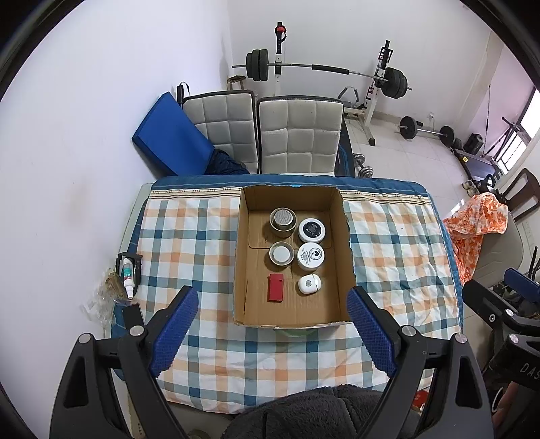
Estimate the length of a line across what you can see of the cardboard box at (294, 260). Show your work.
True span: about 35.8 cm
Opposite edges: (293, 328), (296, 187)
Span in the image = sqrt((296 - 293)^2 + (328 - 187)^2) = 141 px
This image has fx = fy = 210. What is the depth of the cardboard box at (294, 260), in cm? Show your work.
Depth = focal length * true span / span in the image = 210 * 35.8 / 141 = 53.3 cm
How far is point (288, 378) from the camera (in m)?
0.395
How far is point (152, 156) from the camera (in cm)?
69.6
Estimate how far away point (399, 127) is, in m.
1.931
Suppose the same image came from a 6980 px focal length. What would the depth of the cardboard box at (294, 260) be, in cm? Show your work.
Depth = focal length * true span / span in the image = 6980 * 35.8 / 141 = 1772.2 cm
